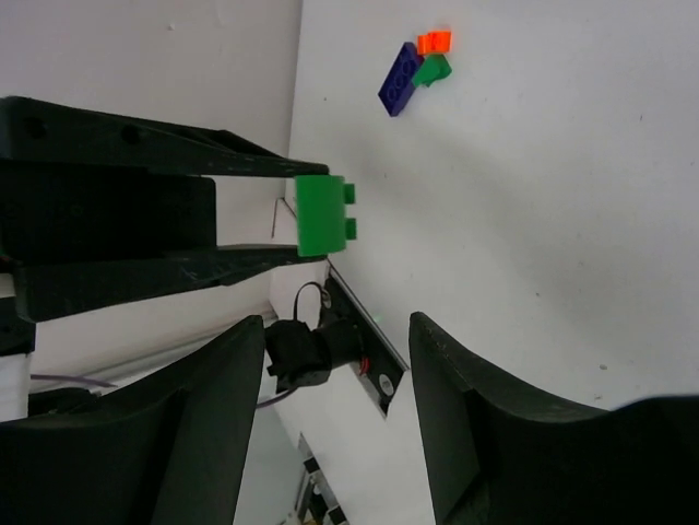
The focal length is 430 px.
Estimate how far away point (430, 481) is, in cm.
11.3
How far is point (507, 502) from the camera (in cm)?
6.3
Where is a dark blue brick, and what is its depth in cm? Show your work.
Pixel: (397, 90)
Opposite edges: (387, 109), (416, 50)
Size in pixels = sqrt((416 - 387)^2 + (109 - 50)^2) = 66 px
Physical size: about 6.5 cm
Depth = focal length * physical size / size in pixels = 430 * 6.5 / 66 = 42.3 cm
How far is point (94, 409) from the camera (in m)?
0.073
